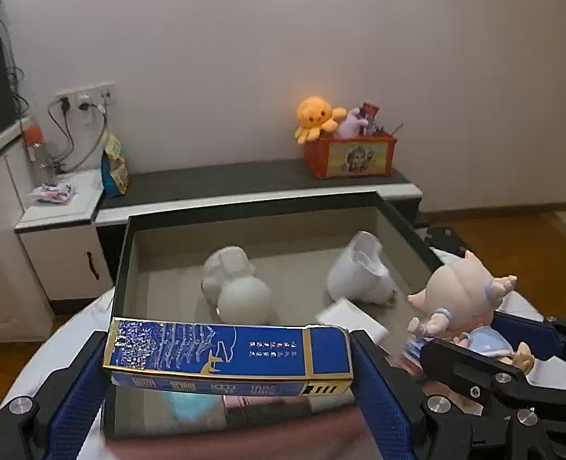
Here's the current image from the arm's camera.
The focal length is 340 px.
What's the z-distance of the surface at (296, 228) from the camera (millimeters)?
369mm.

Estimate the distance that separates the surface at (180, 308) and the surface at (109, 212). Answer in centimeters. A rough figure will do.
86cm.

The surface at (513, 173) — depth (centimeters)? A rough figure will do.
179cm.

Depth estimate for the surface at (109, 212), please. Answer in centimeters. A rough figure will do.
100cm.

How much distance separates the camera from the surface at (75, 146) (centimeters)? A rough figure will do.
111cm.

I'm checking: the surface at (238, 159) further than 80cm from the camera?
Yes.

